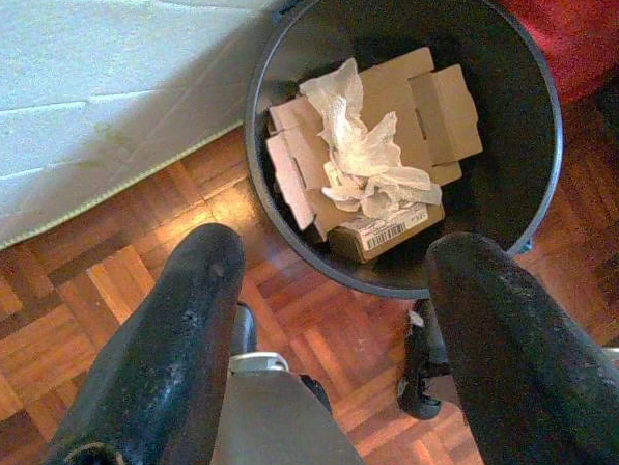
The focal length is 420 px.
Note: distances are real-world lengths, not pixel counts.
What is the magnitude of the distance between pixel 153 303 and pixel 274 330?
1.929 feet

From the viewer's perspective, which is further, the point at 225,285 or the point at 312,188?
the point at 312,188

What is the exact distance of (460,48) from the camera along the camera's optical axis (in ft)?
1.404

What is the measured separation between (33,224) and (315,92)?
40.0 centimetres

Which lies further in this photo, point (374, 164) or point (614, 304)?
point (614, 304)

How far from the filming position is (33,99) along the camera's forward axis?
28.6 centimetres

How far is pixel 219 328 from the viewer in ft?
0.250

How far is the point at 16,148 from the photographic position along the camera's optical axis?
1.106 feet

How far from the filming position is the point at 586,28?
0.395 m

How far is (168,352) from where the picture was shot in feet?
0.199

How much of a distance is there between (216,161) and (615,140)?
638mm

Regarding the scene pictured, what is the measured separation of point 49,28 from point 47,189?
27.0cm

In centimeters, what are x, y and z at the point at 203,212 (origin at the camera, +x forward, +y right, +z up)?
(62.1, -15.5, 3.0)

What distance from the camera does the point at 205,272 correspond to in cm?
7.8

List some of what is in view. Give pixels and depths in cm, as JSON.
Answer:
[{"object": "crumpled white tissue", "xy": [362, 155], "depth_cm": 45.8}]

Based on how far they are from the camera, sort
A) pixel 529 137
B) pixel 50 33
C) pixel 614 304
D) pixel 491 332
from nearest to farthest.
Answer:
1. pixel 491 332
2. pixel 50 33
3. pixel 529 137
4. pixel 614 304

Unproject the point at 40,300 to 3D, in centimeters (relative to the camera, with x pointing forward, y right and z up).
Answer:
(59.3, -37.8, -9.6)

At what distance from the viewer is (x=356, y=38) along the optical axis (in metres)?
0.426
